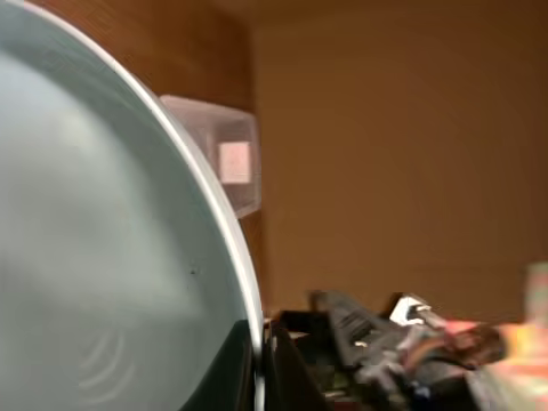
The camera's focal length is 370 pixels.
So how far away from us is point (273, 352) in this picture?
7.3 centimetres
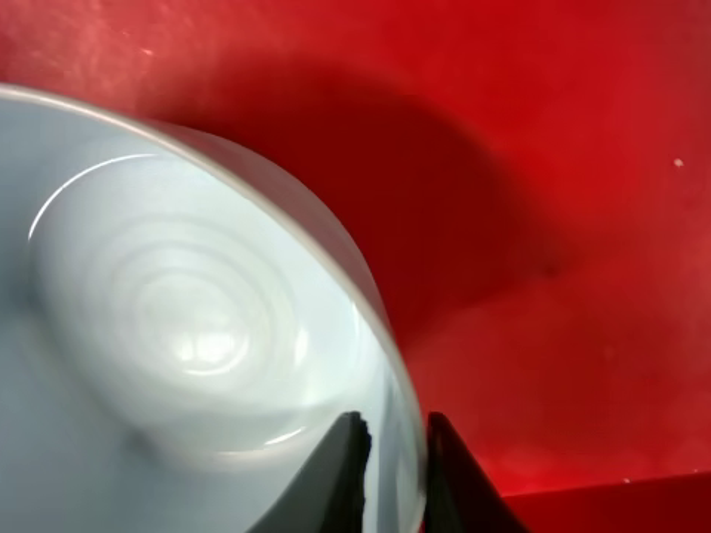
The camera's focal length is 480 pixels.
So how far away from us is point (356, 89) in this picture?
9.9 centimetres
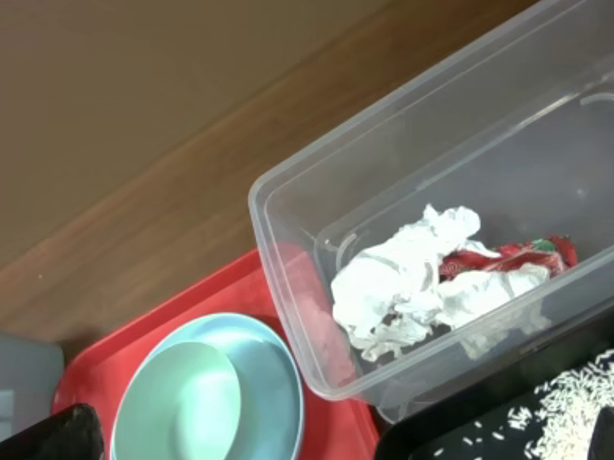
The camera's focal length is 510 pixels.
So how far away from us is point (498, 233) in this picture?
38.7 centimetres
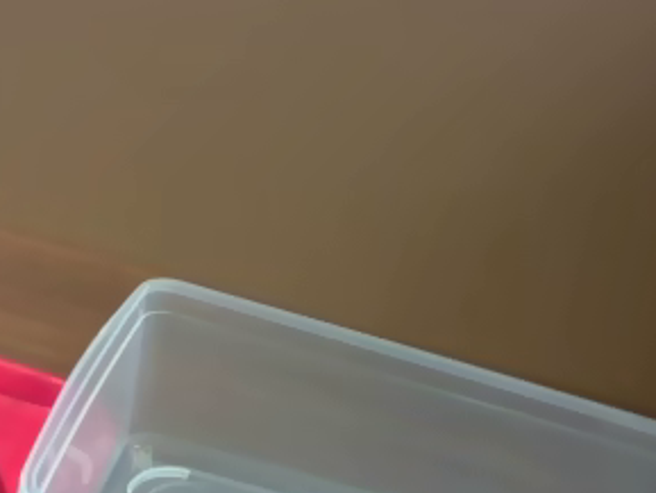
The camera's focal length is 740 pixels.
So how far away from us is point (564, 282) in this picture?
63.6 centimetres
